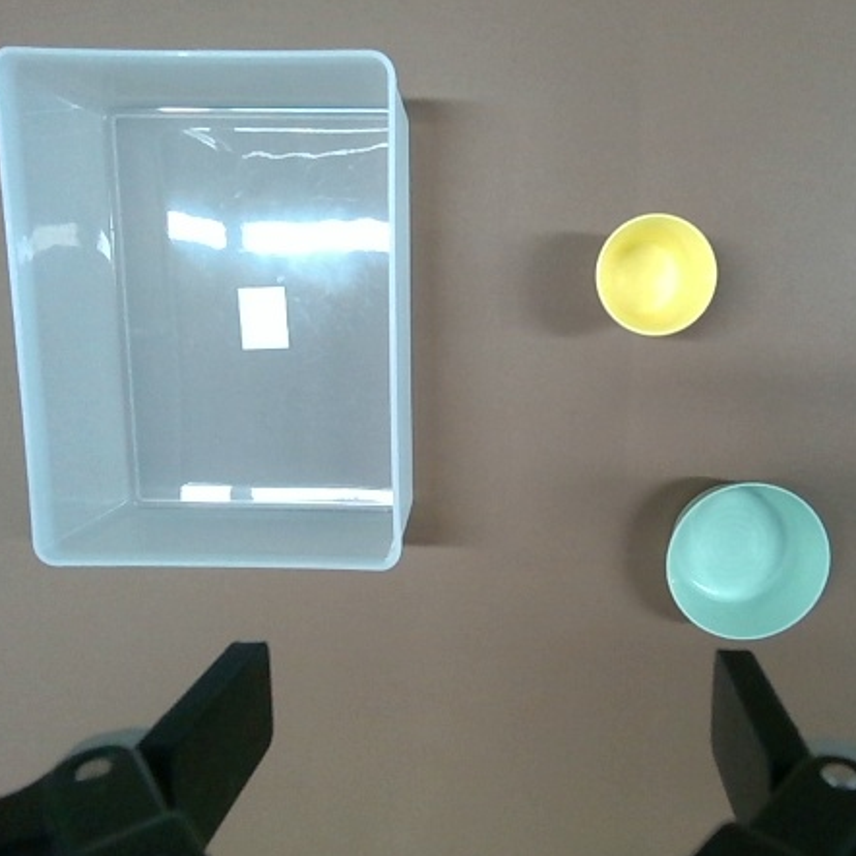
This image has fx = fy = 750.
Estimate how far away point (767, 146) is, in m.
0.545
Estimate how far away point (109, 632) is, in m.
0.599
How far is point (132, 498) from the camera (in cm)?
58.2
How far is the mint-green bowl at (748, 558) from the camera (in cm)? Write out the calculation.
Real span ≈ 12.2 cm
Edge pixels: (665, 561), (831, 561)
Apparent span = 831 - 665 = 166 px
Depth = focal length · real span / apparent span = 750 · 12.2 / 166 = 55.1 cm
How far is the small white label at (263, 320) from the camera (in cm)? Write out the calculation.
Real span ≈ 4.6 cm
Edge pixels: (263, 287), (263, 349)
Apparent span = 349 - 287 = 62 px
Depth = focal length · real span / apparent span = 750 · 4.6 / 62 = 55.6 cm
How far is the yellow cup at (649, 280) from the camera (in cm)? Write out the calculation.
Real span ≈ 8.6 cm
Edge pixels: (612, 318), (700, 230)
Apparent span = √((700 - 612)² + (318 - 230)²) = 124 px
Depth = focal length · real span / apparent span = 750 · 8.6 / 124 = 52.0 cm
